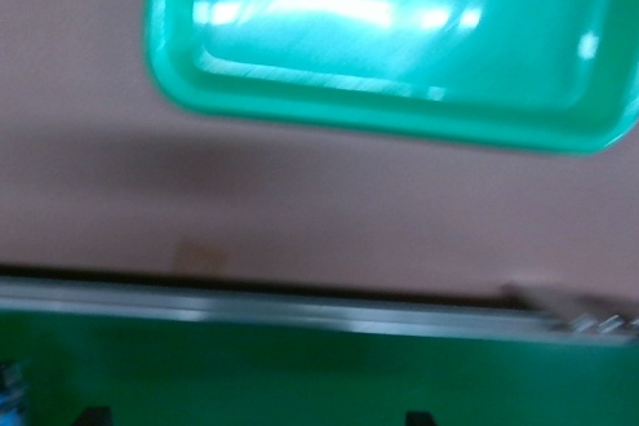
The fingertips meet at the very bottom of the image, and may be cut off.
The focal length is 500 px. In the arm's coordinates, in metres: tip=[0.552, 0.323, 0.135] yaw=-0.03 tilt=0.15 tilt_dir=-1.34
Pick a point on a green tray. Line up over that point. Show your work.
Green tray: pixel (513, 39)
Going straight down, the gripper lands at: (265, 333)
Gap right in the picture: about 0.135 m
Gap up in the picture: about 0.134 m
Picture right, in the arm's axes = (cos(yaw), sin(yaw)) = (cos(-0.03), sin(-0.03)) = (1.000, -0.030)
Picture up, in the arm's axes = (-sin(yaw), cos(yaw)) = (0.030, 1.000)
Move = gap right * picture right + gap up * picture up = 0.135 * (1.000, -0.030) + 0.134 * (0.030, 1.000) = (0.139, 0.130) m
Goal = tip + move = (0.552, 0.323) + (0.139, 0.130) = (0.691, 0.453) m
Length of the move = sqrt(0.139^2 + 0.130^2) = 0.190 m
Already lined up (within 0.02 m)? 0.190 >= 0.02, so no
